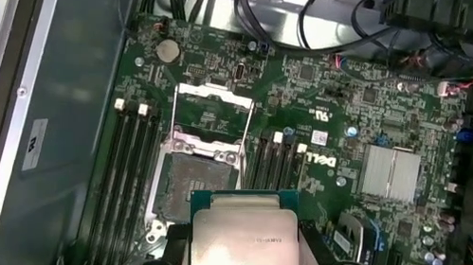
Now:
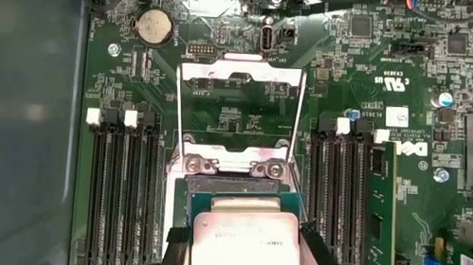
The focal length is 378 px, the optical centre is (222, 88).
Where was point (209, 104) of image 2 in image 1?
[196, 108]
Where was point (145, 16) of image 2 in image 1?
[163, 43]
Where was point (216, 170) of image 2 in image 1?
[192, 152]
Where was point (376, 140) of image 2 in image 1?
[298, 150]
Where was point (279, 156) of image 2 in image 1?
[234, 150]
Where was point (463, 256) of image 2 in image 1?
[336, 231]
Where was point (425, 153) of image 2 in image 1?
[333, 165]
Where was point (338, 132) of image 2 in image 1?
[274, 141]
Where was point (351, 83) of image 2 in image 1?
[292, 110]
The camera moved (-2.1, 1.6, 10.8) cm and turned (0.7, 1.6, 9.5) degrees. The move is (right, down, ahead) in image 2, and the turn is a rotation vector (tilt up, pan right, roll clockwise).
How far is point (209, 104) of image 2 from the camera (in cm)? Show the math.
Match in image 1: (196, 108)
Lens distortion: small
With the camera's turn undone = (196, 108) rotated by (-0.7, -1.6, -9.5) degrees = (189, 118)
Shift in x = 189 − 209 = -20 px
Pixels from centre = 189 − 222 = -33 px
Depth = (focal length × move right − pixels from centre × move ahead) / shift = (378 × (-2.1) − (-33) × 10.8) / (-20) = (-793.8 − (-356.4)) / (-20) = -437.4 / (-20) = 21.9 cm
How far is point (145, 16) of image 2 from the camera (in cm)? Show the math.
Match in image 1: (163, 43)
Lens distortion: small
With the camera's turn undone = (163, 43) rotated by (-0.7, -1.6, -9.5) degrees = (146, 59)
Shift in y = 59 − 16 = 43 px
Pixels from centre = 59 − 88 = -29 px
Depth = (focal length × move down − pixels from centre × move ahead) / shift = (378 × 1.6 − (-29) × 10.8) / 43 = (604.8 − (-313.2)) / 43 = 918 / 43 = 21.3 cm
